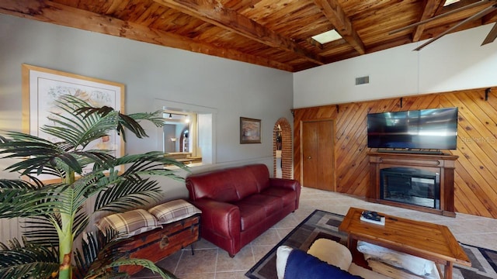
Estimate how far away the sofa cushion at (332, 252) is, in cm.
147.5
